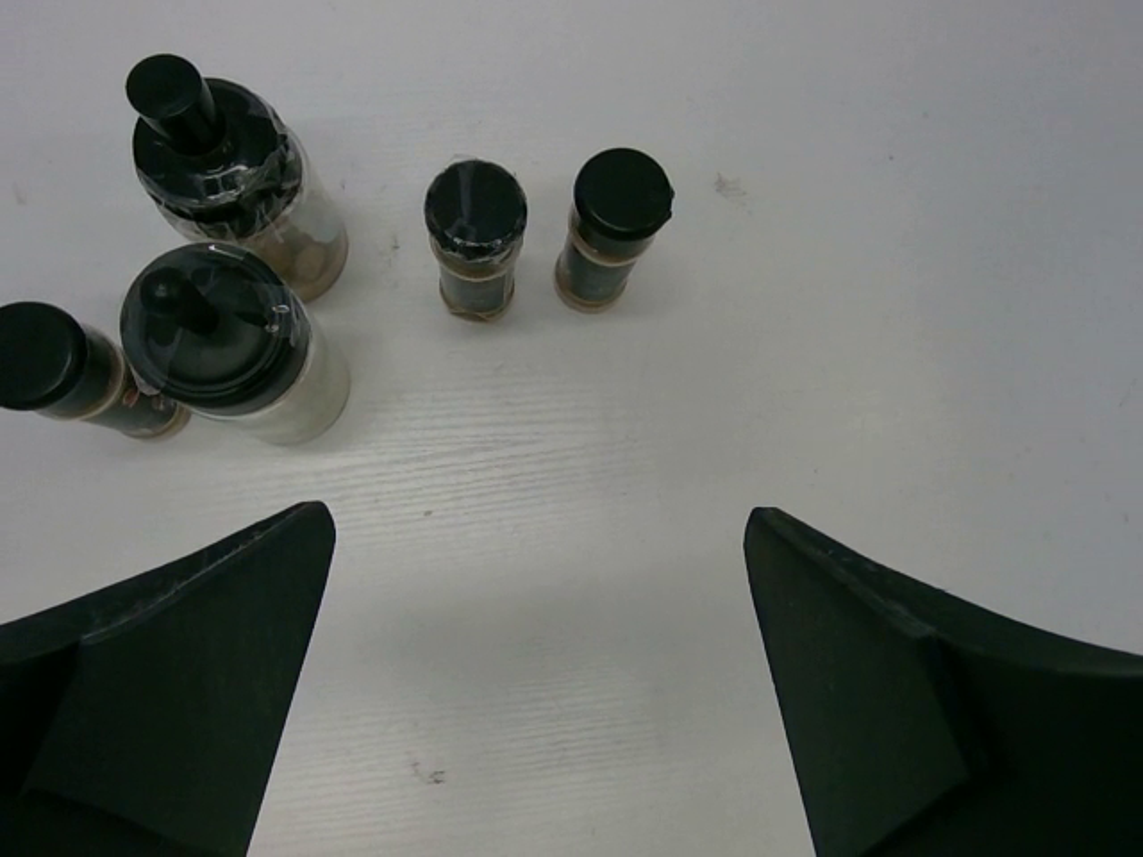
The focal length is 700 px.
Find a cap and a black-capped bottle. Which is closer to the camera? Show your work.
Cap: at (625, 191), depth ≈ 28.4 cm
Black-capped bottle: at (216, 331), depth ≈ 25.0 cm
Depths: 25.0 < 28.4
Answer: black-capped bottle
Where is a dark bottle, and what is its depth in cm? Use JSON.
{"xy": [61, 370], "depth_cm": 25.0}
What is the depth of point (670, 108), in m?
0.406
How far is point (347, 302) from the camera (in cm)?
36.9
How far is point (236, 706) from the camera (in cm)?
10.6
